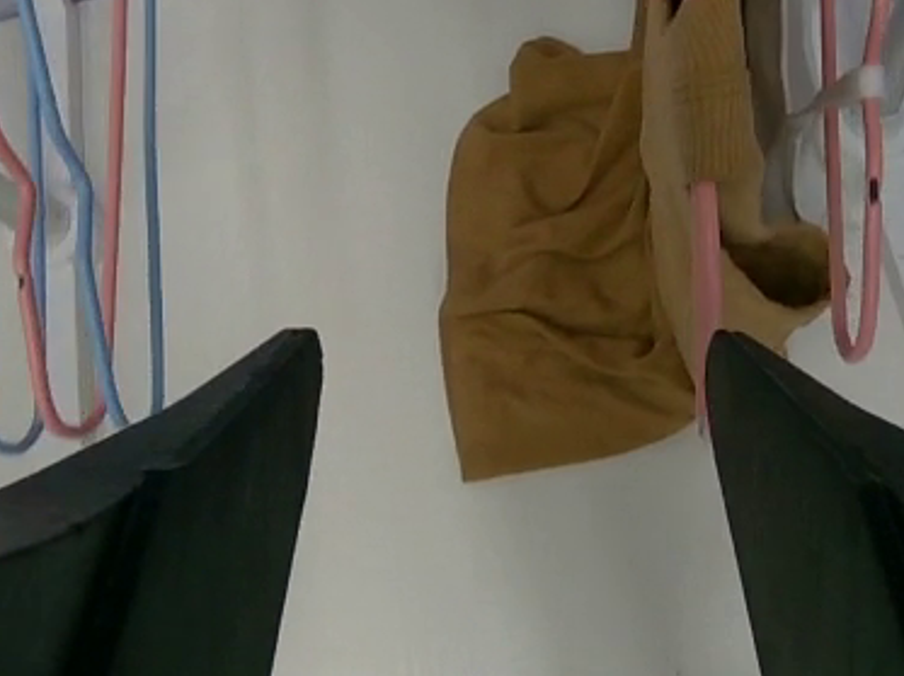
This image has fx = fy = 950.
Prompt: Please tell me the depth of the tan cloth seen at (568, 316) as seen from the camera.
(A) 15.1 in
(B) 21.7 in
Response: B

Prompt: Does the tan cloth seen at (568, 316) lie left or right of the jaws?
(A) left
(B) right
Response: B

